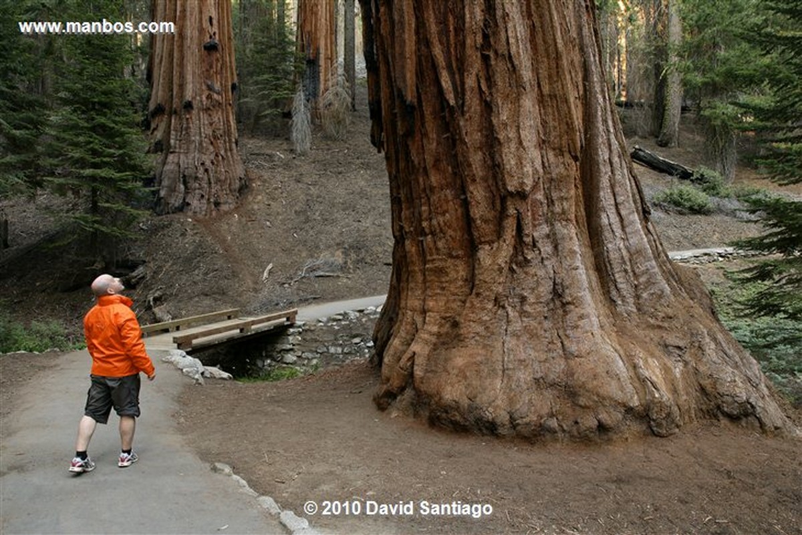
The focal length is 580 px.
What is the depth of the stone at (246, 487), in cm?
401.2
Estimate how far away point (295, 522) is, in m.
3.43
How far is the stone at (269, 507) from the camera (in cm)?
367.6
